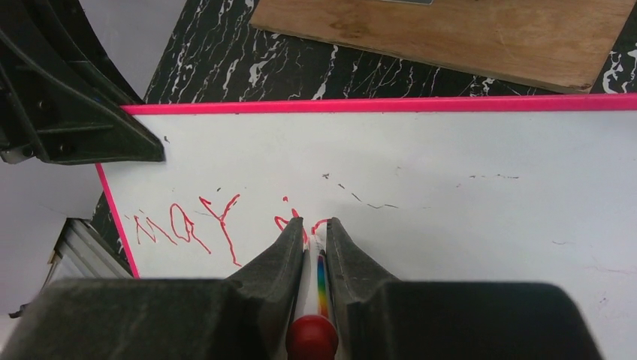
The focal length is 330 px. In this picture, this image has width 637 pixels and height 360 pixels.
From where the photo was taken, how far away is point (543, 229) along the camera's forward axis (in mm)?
146

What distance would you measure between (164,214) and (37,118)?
0.097 m

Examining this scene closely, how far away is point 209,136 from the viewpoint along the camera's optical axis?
19.6cm

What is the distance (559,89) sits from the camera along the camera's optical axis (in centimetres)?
28.7

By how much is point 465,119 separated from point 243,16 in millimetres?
490

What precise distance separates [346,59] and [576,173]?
32.2 cm

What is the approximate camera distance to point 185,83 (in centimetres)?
56.0

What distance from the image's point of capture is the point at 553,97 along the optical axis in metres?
0.127

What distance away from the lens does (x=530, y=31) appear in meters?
0.303

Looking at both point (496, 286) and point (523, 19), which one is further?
point (523, 19)

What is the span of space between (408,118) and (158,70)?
0.602 m

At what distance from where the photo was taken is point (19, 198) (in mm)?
563

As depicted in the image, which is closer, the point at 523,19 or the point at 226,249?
the point at 226,249

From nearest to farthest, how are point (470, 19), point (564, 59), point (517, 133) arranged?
point (517, 133) < point (564, 59) < point (470, 19)

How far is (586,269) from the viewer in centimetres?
14.5

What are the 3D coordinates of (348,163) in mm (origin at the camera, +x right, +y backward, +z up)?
(15, -170, 10)

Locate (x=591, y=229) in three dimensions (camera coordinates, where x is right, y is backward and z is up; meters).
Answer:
(0.118, -0.139, -0.020)
